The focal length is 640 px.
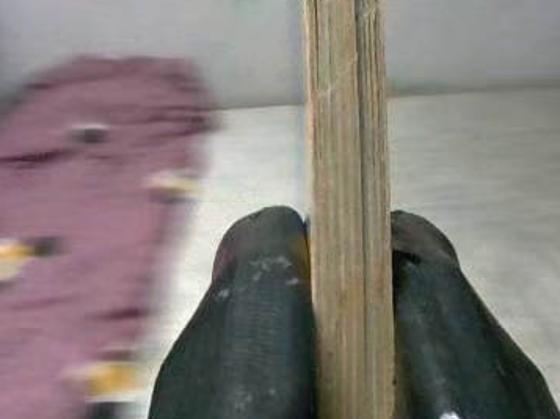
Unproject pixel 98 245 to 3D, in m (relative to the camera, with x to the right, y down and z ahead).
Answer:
(-0.254, 0.050, 0.894)

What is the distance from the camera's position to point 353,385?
0.06m

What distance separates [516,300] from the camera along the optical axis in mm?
734

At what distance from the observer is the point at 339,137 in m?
0.07

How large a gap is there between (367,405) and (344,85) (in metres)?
0.03

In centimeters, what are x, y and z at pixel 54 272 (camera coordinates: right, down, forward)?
(-29.8, 8.3, 84.6)

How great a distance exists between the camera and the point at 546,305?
72.3 centimetres

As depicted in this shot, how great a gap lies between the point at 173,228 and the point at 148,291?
0.16 m

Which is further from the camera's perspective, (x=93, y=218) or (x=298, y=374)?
(x=93, y=218)

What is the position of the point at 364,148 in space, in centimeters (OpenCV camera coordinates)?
(0.9, -0.6, 6.5)

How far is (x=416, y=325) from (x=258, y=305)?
0.02 metres

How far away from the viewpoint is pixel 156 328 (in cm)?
74.7

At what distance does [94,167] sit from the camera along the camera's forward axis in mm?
1125

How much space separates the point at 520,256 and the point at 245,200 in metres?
0.43

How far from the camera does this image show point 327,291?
0.07 metres

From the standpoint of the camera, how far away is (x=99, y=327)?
724 mm

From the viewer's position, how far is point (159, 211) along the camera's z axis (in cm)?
96.8

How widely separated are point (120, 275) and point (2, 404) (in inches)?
9.10

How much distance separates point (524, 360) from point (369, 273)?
0.02 m

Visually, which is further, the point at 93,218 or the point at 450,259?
the point at 93,218
